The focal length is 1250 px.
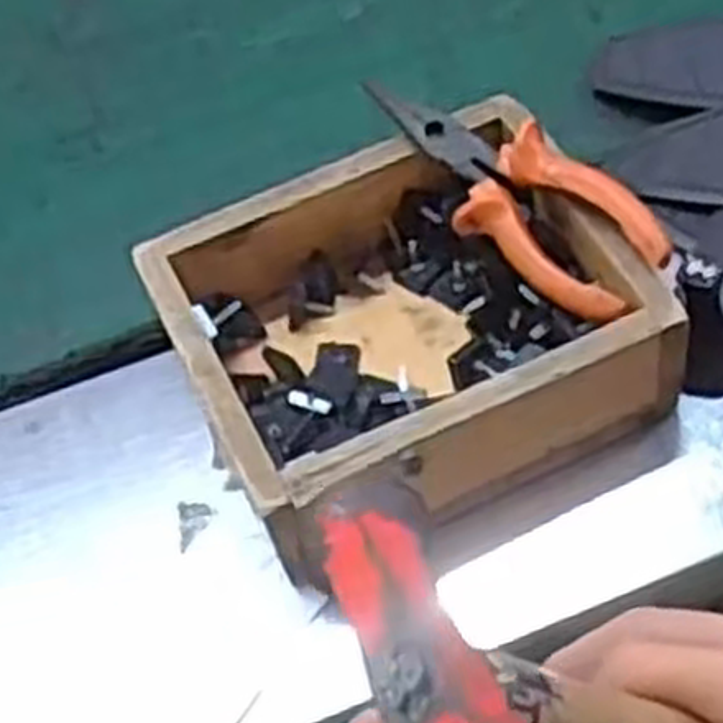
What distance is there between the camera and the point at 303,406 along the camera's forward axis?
0.517m

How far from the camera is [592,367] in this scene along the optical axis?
0.480 meters

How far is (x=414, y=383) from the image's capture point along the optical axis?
52.7cm

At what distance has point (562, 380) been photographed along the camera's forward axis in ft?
1.566

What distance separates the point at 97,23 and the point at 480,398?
1.316ft

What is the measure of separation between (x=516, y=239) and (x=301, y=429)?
0.385ft

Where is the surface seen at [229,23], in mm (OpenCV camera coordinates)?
(-69, -181, 734)

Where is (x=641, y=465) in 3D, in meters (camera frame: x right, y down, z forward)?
(0.118, 0.044, 0.519)

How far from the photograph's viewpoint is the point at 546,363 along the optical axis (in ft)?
1.570

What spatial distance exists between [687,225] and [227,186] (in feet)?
0.818

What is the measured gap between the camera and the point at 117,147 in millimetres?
723

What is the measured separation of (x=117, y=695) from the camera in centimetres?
49.1

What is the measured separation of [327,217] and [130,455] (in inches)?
5.22

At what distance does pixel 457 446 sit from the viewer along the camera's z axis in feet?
1.539

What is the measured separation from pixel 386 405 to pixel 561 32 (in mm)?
289

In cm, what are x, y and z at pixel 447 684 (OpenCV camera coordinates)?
(1.9, 7.0, 26.7)

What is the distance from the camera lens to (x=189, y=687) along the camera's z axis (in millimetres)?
488

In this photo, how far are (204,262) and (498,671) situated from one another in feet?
0.989
